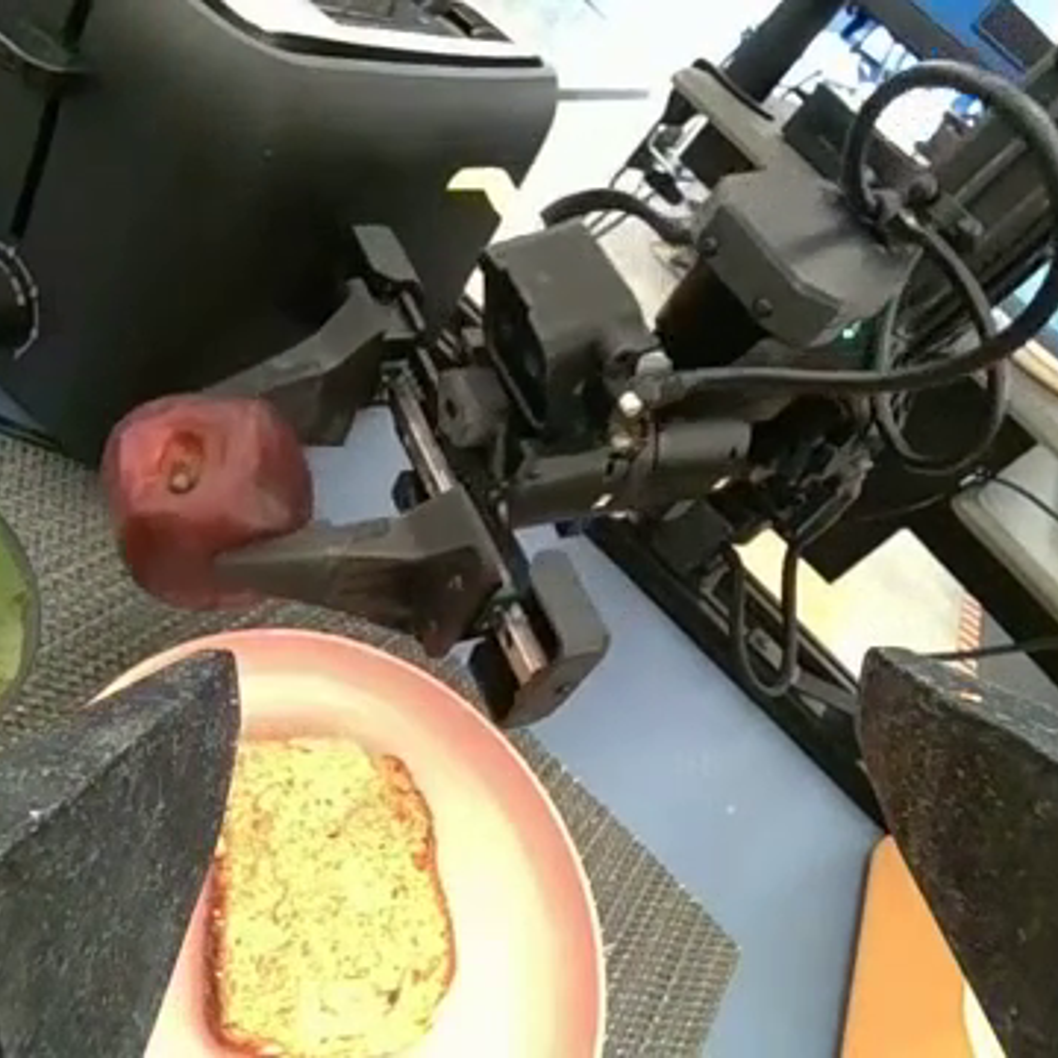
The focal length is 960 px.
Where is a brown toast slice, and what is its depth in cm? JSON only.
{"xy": [333, 930], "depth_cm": 29.7}
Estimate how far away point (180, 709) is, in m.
0.095
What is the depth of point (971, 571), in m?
0.762
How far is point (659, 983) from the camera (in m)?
0.373
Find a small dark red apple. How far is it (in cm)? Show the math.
Location: (204, 456)
Opposite edges: (185, 396), (237, 604)
Span in pixels = √((237 - 185)² + (604 - 396)²) = 214 px
Physical span ≈ 6.3 cm
Distance = focal length · physical span / span in pixels = 960 · 6.3 / 214 = 28.3 cm
